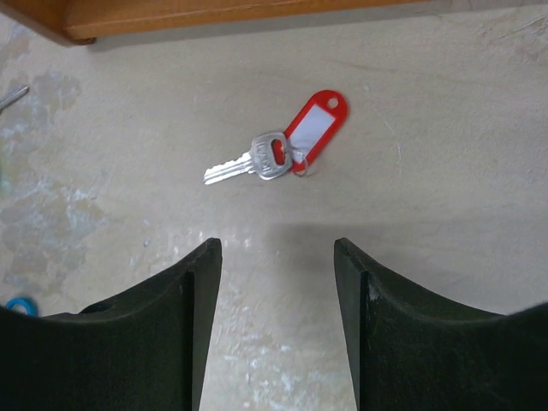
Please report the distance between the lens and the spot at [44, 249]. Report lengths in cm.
The spot at [44, 249] sits about 21.8 centimetres away.
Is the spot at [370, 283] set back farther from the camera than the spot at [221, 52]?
No.
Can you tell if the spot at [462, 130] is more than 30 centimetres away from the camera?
No.
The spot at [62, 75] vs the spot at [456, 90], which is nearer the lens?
The spot at [456, 90] sits closer.
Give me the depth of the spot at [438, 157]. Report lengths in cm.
16.7 centimetres, roughly.
